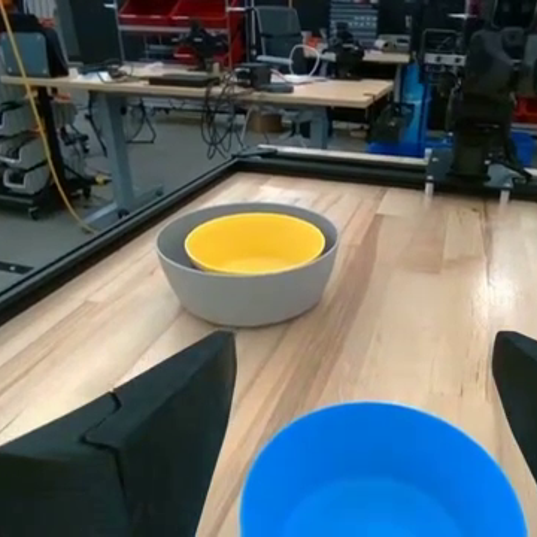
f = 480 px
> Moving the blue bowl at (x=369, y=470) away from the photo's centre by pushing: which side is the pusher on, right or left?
left
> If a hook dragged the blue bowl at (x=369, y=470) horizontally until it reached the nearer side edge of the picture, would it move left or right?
right
